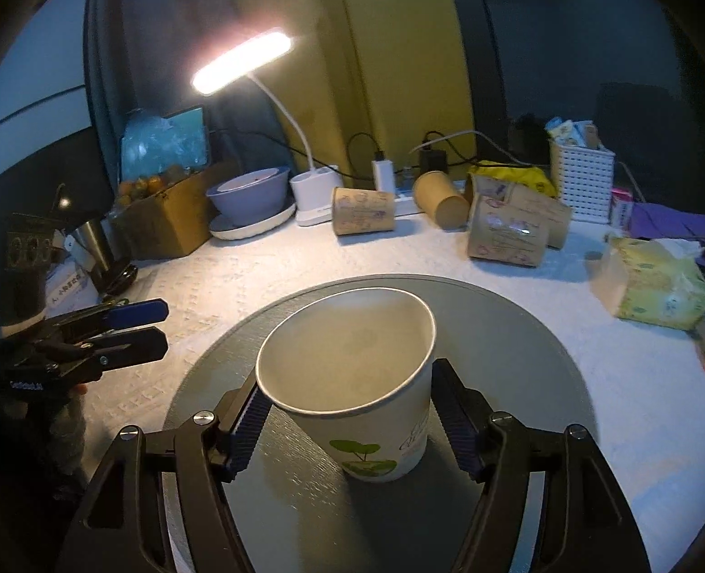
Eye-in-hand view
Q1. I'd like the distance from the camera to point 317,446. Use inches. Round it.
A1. around 6 in

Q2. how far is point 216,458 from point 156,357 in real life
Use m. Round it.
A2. around 0.09 m

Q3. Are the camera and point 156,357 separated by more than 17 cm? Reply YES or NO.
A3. NO

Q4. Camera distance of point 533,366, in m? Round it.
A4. around 0.16 m

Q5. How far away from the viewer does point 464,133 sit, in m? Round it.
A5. around 0.35 m

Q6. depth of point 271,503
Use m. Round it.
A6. around 0.12 m

